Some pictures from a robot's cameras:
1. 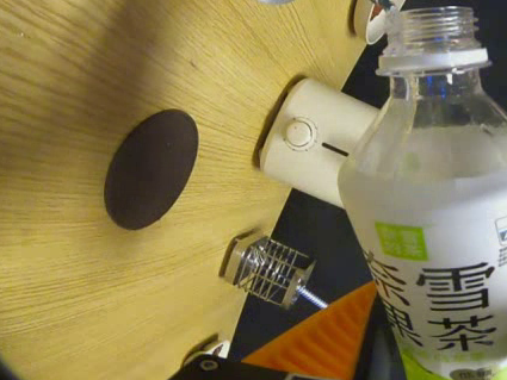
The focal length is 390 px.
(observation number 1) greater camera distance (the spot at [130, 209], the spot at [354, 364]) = the spot at [130, 209]
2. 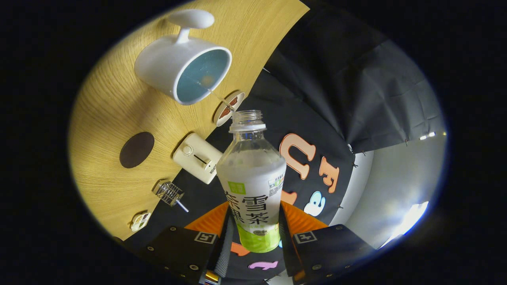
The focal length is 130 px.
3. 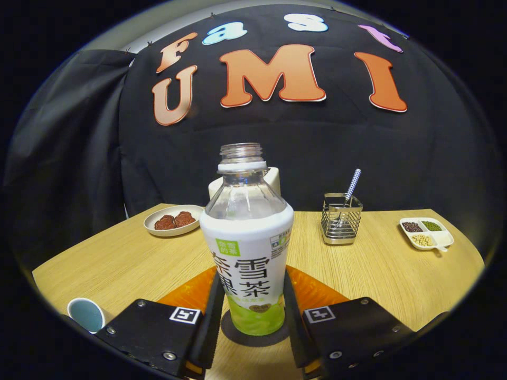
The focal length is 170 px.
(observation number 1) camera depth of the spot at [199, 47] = 23.3 centimeters
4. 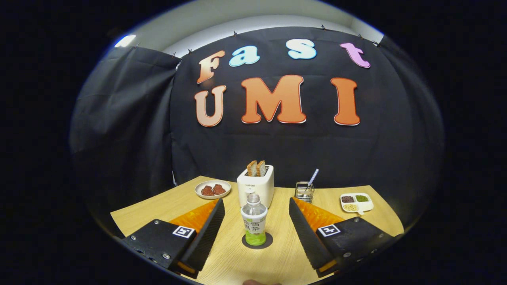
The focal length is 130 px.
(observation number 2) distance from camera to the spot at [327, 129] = 104.5 centimeters
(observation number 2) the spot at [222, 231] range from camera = 7.9 centimeters
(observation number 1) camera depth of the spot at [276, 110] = 41.2 centimeters
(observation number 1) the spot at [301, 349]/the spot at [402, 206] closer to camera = the spot at [402, 206]
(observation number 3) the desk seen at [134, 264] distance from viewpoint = 24.0 centimeters
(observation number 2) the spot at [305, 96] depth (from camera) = 89.6 centimeters
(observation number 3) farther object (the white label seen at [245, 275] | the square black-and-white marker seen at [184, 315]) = the white label
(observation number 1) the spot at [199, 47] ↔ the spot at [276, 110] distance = 18.9 centimeters
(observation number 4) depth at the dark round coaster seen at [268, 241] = 25.5 centimeters
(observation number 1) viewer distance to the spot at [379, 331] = 11.5 centimeters
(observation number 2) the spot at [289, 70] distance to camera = 74.0 centimeters
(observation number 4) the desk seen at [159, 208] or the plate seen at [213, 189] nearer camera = the desk
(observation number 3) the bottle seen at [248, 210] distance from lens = 8.6 centimeters
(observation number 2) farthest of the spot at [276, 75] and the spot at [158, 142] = the spot at [276, 75]
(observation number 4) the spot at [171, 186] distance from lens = 91.2 centimeters
